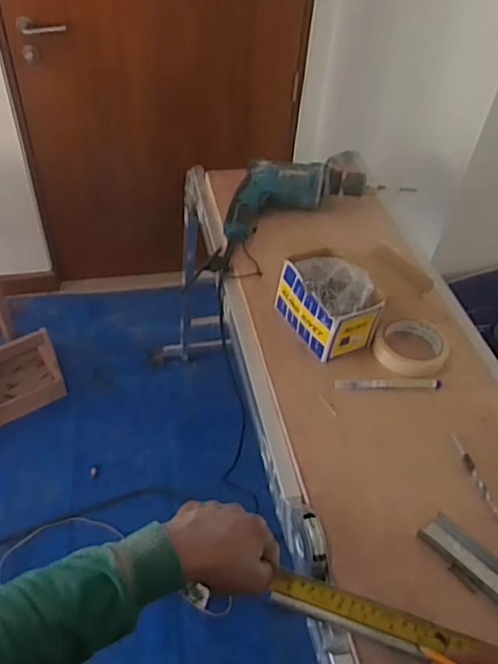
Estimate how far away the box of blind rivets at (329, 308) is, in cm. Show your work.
Opposite edges: (274, 305), (384, 305)
Physical size ≈ 15.9 cm
Size in the image = 384 - 274 = 110 px
Focal length ≈ 560 px
Depth = focal length × physical size / size in the image = 560 × 15.9 / 110 = 80.9 cm
